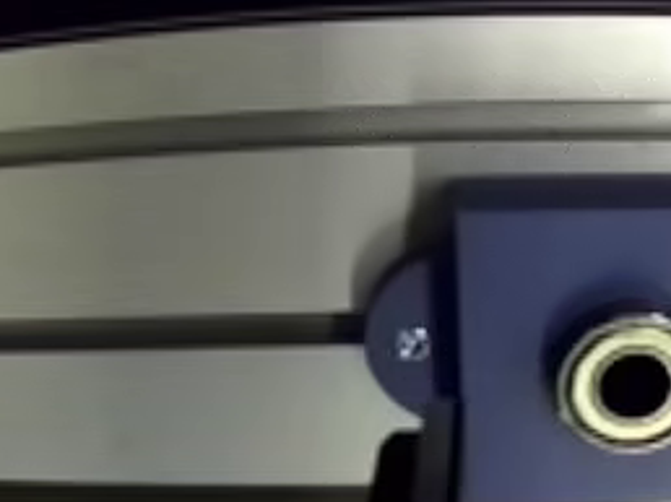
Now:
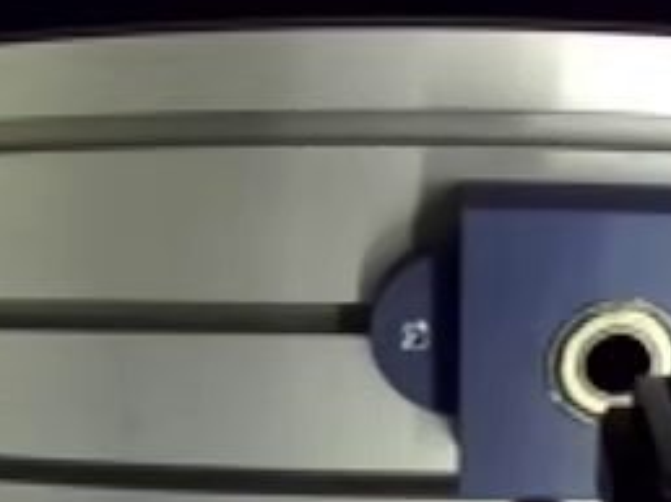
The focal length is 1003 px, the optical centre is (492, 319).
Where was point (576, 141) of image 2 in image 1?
[578, 131]
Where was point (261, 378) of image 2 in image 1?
[254, 392]
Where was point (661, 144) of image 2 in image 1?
[670, 130]
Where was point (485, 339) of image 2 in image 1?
[487, 350]
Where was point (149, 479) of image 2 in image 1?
[145, 499]
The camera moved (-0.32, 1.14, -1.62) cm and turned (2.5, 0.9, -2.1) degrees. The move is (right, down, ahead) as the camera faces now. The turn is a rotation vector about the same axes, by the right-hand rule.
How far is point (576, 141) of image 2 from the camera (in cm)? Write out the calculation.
Same point in image 1: (578, 131)
Lens distortion: small
With the camera's turn undone = (578, 131) rotated by (-2.5, -0.9, 2.1) degrees = (568, 179)
Shift in y = 179 - 141 = 38 px
Pixels from centre = 179 - 319 = -140 px
Depth = (focal length * move down - pixels from centre * move ahead) / shift = (1003 * 1.14 - (-140) * (-1.62)) / 38 = (1143.42 - 226.8) / 38 = 916.62 / 38 = 24.1 cm
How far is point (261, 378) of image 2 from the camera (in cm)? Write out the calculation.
Same point in image 1: (254, 392)
Lens distortion: small
With the camera's turn undone = (254, 392) rotated by (-2.5, -0.9, 2.1) degrees = (233, 427)
Shift in y = 427 - 378 = 49 px
Pixels from centre = 427 - 319 = 108 px
Depth = (focal length * move down - pixels from centre * move ahead) / shift = (1003 * 1.14 - 108 * (-1.62)) / 49 = (1143.42 - (-174.96)) / 49 = 1318.38 / 49 = 26.9 cm
